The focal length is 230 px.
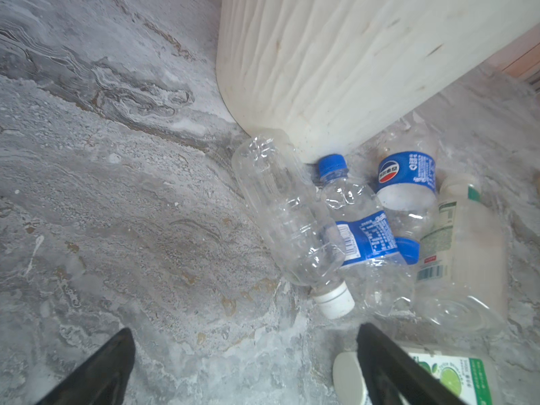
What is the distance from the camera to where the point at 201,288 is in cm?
19.7

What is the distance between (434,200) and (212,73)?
0.29 metres

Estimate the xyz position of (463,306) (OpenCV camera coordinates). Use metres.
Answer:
(0.171, 0.087, 0.220)

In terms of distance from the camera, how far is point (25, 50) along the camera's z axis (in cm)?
20.2

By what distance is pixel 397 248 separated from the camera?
22.6 cm

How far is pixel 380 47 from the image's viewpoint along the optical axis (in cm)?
14.9

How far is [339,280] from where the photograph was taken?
20.4cm

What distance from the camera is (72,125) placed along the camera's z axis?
0.20m

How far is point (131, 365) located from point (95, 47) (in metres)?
0.29

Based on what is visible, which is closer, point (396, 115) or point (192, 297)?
point (192, 297)

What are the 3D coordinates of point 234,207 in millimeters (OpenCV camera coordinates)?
(-39, 5, 233)

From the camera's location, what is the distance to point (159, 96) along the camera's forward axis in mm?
240

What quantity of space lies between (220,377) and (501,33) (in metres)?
0.29

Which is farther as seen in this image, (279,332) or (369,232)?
(369,232)

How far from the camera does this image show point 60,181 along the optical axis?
179mm

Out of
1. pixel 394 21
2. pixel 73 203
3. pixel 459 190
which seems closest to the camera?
pixel 394 21

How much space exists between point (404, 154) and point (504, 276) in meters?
0.14
